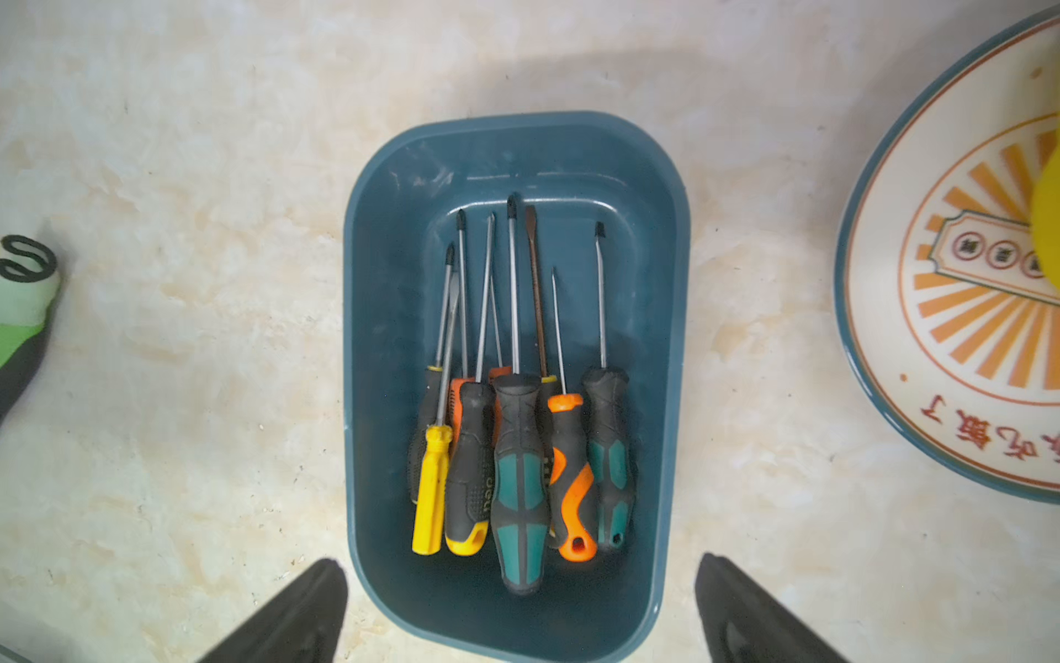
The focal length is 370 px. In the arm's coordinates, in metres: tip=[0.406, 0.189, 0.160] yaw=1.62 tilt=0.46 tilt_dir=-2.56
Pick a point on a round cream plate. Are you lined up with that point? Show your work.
Round cream plate: at (945, 344)
Going straight down, the gripper lands at: (574, 435)
Offset right in the image ≈ 0.176 m
Offset up in the image ≈ 0.050 m
Image right, in the arm's axes = (cos(yaw), sin(yaw)) = (cos(1.62), sin(1.62)) = (-0.049, 0.999)
Image up, in the arm's axes = (-sin(yaw), cos(yaw)) = (-0.999, -0.049)
Move = offset right × image right + offset up × image up = 0.176 × (-0.049, 0.999) + 0.050 × (-0.999, -0.049) = (-0.059, 0.173) m
Target = tip + move = (0.406, 0.189) + (-0.059, 0.173) = (0.347, 0.362) m
Length of the move = √((-0.059)² + 0.173²) = 0.183 m
Lined up (within 0.02 m)? 0.183 ≥ 0.02, so no
